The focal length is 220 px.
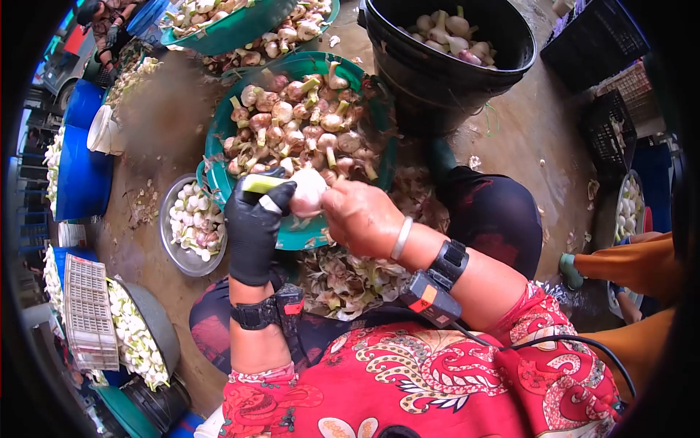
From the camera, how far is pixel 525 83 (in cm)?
59.5

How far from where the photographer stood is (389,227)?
9.72 inches

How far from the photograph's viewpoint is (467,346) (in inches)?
6.93

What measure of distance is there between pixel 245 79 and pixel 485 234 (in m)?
0.713

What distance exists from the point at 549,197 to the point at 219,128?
3.891 feet

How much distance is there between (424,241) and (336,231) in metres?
0.104

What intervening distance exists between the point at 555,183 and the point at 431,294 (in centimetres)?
86.3

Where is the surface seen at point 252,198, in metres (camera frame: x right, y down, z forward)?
(-0.113, -0.015, 0.246)

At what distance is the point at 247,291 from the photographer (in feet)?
0.770

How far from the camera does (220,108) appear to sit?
0.545 m

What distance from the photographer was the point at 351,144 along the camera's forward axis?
559 mm

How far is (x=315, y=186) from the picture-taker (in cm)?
28.3

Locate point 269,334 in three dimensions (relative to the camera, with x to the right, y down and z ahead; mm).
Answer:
(-101, 158, 245)

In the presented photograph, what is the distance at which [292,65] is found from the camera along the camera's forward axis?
1.767 feet

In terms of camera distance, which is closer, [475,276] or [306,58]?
[475,276]

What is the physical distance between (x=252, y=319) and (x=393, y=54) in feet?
1.463

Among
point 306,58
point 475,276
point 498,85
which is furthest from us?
point 306,58

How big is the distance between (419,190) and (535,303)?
0.486 m

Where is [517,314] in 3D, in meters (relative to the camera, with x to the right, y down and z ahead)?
(0.189, 0.116, 0.176)

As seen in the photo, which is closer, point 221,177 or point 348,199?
point 348,199

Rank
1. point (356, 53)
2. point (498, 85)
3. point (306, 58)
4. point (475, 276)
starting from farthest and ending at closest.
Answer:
point (356, 53)
point (306, 58)
point (498, 85)
point (475, 276)

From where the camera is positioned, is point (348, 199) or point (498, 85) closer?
point (348, 199)

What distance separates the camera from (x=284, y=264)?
61.4 cm
